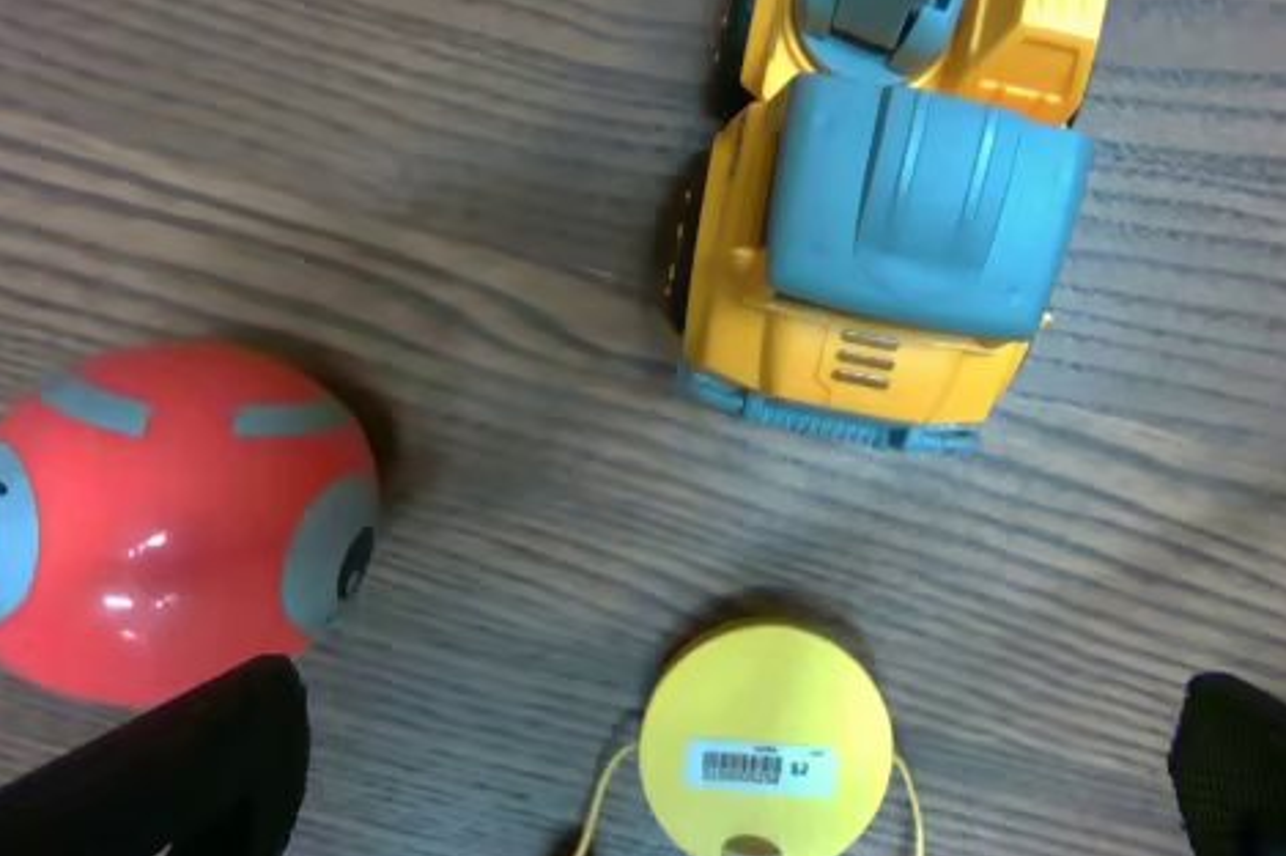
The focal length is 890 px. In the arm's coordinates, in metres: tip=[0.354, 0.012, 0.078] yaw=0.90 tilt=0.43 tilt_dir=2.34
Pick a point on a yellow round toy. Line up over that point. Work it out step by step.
Yellow round toy: at (766, 755)
Spot straight below the gripper: (716, 540)
Offset right in the image ~ 0.010 m
Offset up in the image ~ -0.040 m
Image right, in the arm's axes = (cos(yaw), sin(yaw)) = (cos(0.90), sin(0.90)) = (0.622, 0.783)
Image up, in the arm's axes = (-sin(yaw), cos(yaw)) = (-0.783, 0.622)
Move = offset right * image right + offset up * image up = 0.010 * (0.622, 0.783) + (-0.040) * (-0.783, 0.622) = (0.038, -0.017) m
Target = tip + move = (0.354, 0.012) + (0.038, -0.017) = (0.392, -0.005) m
Length of the move = sqrt(0.038**2 + (-0.017)**2) = 0.042 m
Lined up to begin with (within 0.02 m)? 0.042 >= 0.02, so no
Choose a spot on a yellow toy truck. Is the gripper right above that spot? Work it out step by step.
Yellow toy truck: at (895, 165)
Spot straight below the gripper: (716, 540)
Offset right in the image ~ 0.020 m
Offset up in the image ~ 0.060 m
Image right, in the arm's axes = (cos(yaw), sin(yaw)) = (cos(0.90), sin(0.90)) = (0.622, 0.783)
Image up, in the arm's axes = (-sin(yaw), cos(yaw)) = (-0.783, 0.622)
Move = offset right * image right + offset up * image up = 0.020 * (0.622, 0.783) + 0.060 * (-0.783, 0.622) = (-0.035, 0.053) m
Target = tip + move = (0.354, 0.012) + (-0.035, 0.053) = (0.319, 0.065) m
Length of the move = sqrt((-0.035)**2 + 0.053**2) = 0.064 m
Lined up (within 0.02 m)? 0.064 >= 0.02, so no
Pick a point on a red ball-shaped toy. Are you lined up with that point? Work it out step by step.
Red ball-shaped toy: at (154, 522)
Spot straight below the gripper: (716, 540)
Offset right in the image ~ -0.078 m
Offset up in the image ~ 0.013 m
Image right, in the arm's axes = (cos(yaw), sin(yaw)) = (cos(0.90), sin(0.90)) = (0.622, 0.783)
Image up, in the arm's axes = (-sin(yaw), cos(yaw)) = (-0.783, 0.622)
Move = offset right * image right + offset up * image up = -0.078 * (0.622, 0.783) + 0.013 * (-0.783, 0.622) = (-0.059, -0.053) m
Target = tip + move = (0.354, 0.012) + (-0.059, -0.053) = (0.295, -0.041) m
Length of the move = sqrt((-0.059)**2 + (-0.053)**2) = 0.079 m
Lined up (within 0.02 m)? 0.079 >= 0.02, so no
